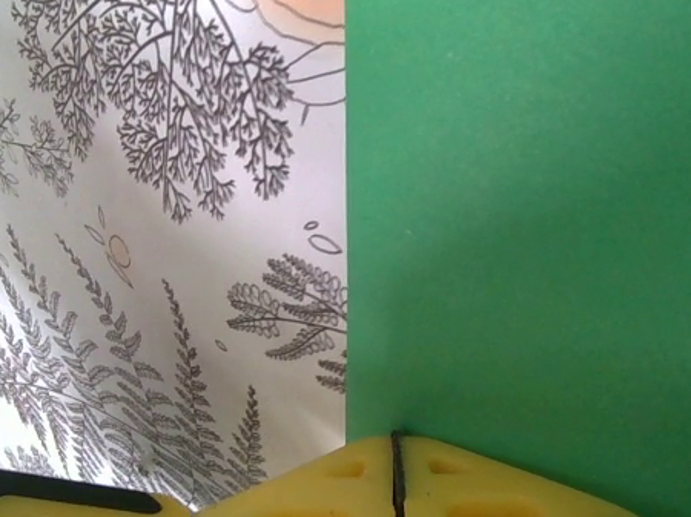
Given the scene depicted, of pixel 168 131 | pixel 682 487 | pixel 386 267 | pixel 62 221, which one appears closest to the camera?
pixel 682 487

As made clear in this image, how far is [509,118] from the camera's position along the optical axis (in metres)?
0.06

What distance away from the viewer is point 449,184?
6.9 cm

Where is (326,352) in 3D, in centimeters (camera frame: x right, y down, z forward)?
(-0.3, 1.5, 9.8)

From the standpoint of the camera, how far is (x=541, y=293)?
0.07 meters

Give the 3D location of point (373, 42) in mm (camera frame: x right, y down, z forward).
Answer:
(4, -26, 72)

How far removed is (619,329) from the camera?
0.197 feet

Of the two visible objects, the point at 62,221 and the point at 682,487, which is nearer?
the point at 682,487

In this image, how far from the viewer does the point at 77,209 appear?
13.9 centimetres

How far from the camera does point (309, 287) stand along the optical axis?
0.313 feet

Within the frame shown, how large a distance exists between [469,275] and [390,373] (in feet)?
0.08

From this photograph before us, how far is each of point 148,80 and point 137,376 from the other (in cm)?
7.3

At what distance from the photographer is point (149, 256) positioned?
12.5 cm

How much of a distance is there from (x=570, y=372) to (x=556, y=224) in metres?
0.02

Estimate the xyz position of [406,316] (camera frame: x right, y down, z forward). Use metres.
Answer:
(0.008, 0.008, 0.082)

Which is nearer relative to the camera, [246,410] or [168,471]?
[246,410]

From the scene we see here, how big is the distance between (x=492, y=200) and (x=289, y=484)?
0.04 meters

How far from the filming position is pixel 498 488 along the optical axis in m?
0.07

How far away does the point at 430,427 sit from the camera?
0.09m

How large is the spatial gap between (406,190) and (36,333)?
148mm

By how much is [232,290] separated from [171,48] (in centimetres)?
4.2

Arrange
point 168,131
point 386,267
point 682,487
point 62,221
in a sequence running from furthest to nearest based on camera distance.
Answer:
point 62,221
point 168,131
point 386,267
point 682,487
